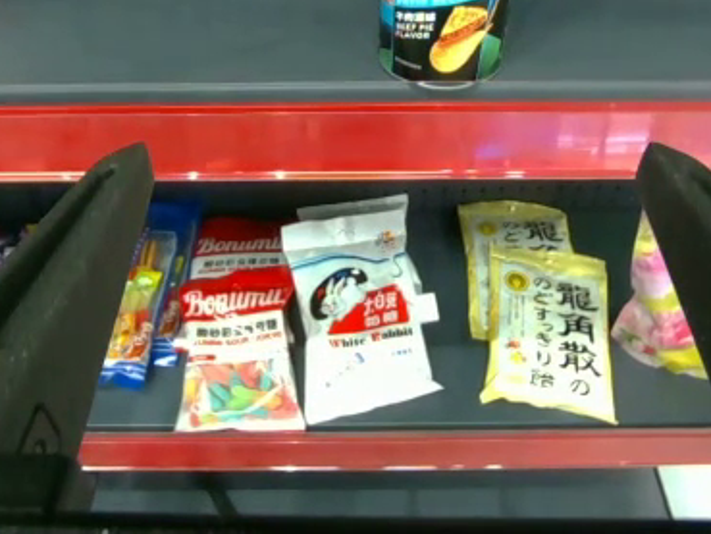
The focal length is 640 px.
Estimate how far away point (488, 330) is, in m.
0.697
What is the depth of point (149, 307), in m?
0.703
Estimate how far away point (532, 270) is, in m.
0.730
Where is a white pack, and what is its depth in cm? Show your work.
Pixel: (368, 363)
Edges: (333, 221), (374, 407)
Apparent span = √((374 - 333)² + (407 - 221)²) = 190 px
Actual span ≈ 20.7 cm
Distance = focal length × actual span / apparent span = 640 × 20.7 / 190 = 69.7 cm
